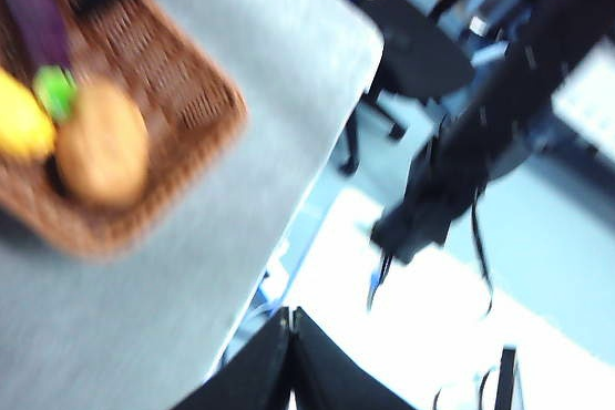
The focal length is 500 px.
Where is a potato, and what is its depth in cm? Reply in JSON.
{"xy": [101, 143], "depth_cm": 36.9}
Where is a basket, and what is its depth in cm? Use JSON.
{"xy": [129, 43], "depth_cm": 44.8}
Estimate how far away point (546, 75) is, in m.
0.388
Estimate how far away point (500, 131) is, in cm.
42.6
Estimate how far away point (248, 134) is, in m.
0.561
